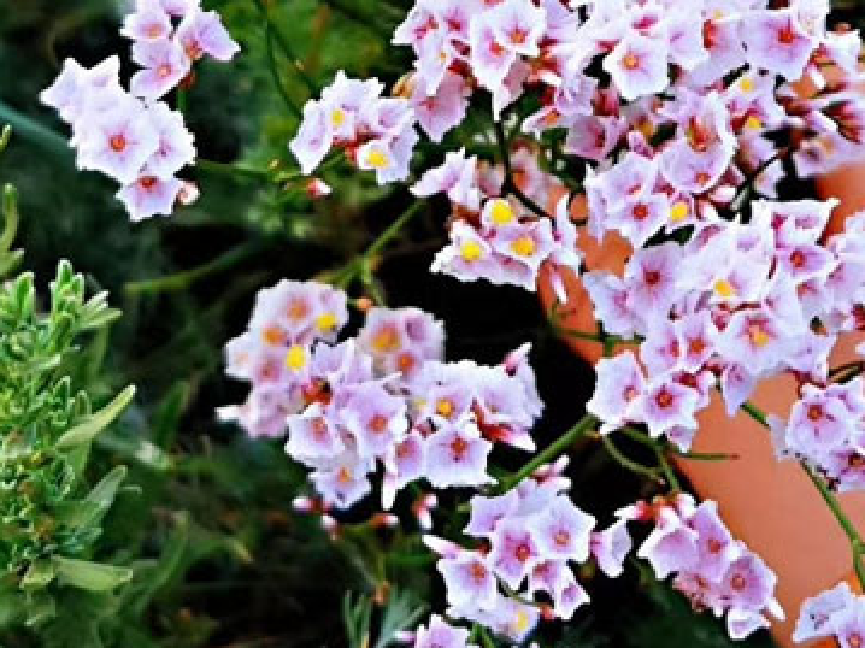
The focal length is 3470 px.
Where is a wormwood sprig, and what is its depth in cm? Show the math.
Location: (30, 446)
Endpoints: (27, 625), (32, 278)
Size in pixels = √((32 - 27)² + (625 - 278)²) = 347 px
Real size ≈ 5.5 cm
Distance = focal length × real size / size in pixels = 3470 × 5.5 / 347 = 55.0 cm
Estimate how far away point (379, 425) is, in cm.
55.8
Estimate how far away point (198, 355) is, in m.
0.694
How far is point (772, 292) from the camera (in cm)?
53.2
